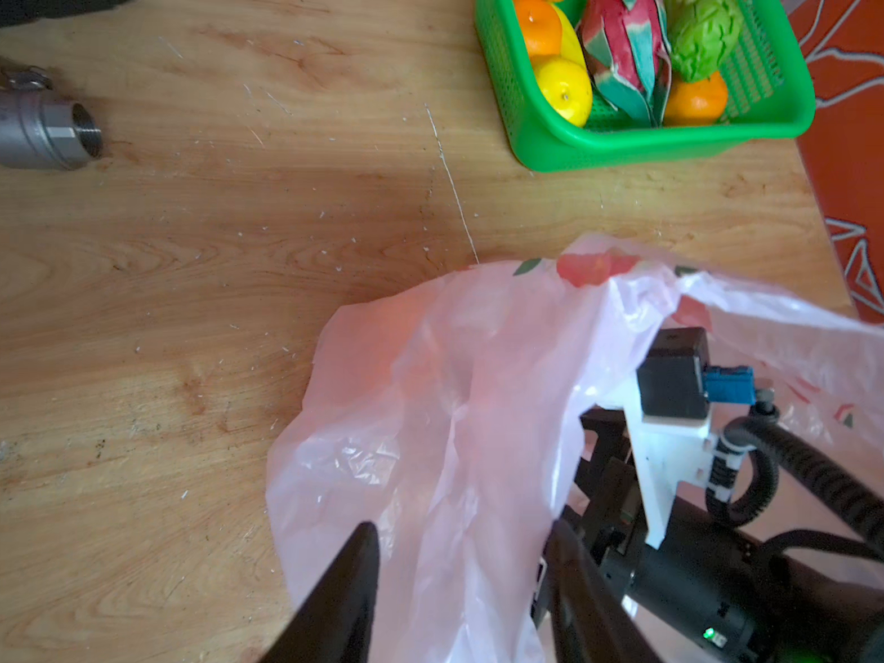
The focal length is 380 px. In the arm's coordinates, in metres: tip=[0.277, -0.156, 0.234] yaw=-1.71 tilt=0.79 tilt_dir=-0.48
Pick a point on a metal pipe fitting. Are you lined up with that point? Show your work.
Metal pipe fitting: at (22, 128)
Going straight down, the gripper lands at: (368, 471)
Error right in the picture ≈ -0.227 m
Error up in the picture ≈ 0.199 m
Picture right, in the arm's axes = (cos(yaw), sin(yaw)) = (cos(-1.71), sin(-1.71)) = (-0.139, -0.990)
Picture up, in the arm's axes = (-sin(yaw), cos(yaw)) = (0.990, -0.139)
Move = error right × picture right + error up × picture up = -0.227 × (-0.139, -0.990) + 0.199 × (0.990, -0.139) = (0.229, 0.197) m
Target = tip + move = (0.277, -0.156) + (0.229, 0.197) = (0.506, 0.041) m
Distance to move = √(0.229² + 0.197²) = 0.302 m
Lined up (within 0.02 m)? 0.302 ≥ 0.02, so no
